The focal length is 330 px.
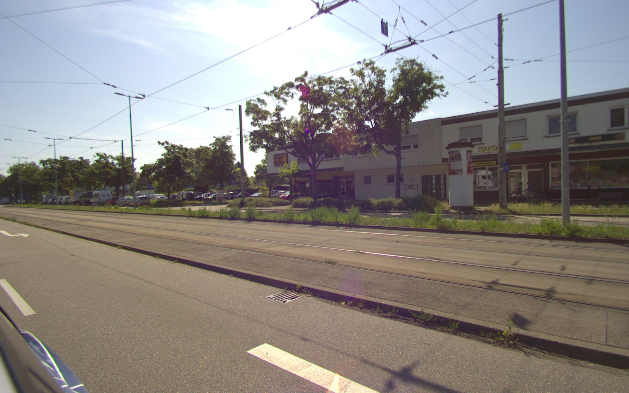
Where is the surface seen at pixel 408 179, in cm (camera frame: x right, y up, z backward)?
(944, 144, -3139)

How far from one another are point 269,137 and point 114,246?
53.5 ft

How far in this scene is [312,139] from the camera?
28.1 m

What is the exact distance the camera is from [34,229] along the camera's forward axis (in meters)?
17.5

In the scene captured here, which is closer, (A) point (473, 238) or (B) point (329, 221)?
(A) point (473, 238)

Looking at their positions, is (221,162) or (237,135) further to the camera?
(221,162)

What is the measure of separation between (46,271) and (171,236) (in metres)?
5.36

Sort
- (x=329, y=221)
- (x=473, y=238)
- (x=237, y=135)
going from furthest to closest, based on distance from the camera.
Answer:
(x=237, y=135)
(x=329, y=221)
(x=473, y=238)

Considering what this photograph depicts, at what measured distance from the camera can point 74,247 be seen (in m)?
10.5

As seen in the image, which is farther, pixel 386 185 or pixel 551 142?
pixel 386 185

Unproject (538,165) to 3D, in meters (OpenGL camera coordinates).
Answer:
(17.77, 2.28, -25.43)

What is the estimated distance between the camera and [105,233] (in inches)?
541

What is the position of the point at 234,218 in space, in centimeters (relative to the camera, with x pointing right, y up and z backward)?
(-410, -122, -1773)

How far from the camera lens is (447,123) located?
2702cm

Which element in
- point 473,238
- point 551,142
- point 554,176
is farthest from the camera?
point 554,176

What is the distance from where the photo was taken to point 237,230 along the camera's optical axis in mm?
13638

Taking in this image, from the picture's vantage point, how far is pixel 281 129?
1023 inches

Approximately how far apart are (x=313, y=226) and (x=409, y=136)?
1888 cm

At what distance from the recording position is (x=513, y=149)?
78.6 ft

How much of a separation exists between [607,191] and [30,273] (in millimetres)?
30282

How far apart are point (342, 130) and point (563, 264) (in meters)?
24.9

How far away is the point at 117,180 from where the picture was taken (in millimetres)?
58287

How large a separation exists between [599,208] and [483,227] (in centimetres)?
1193
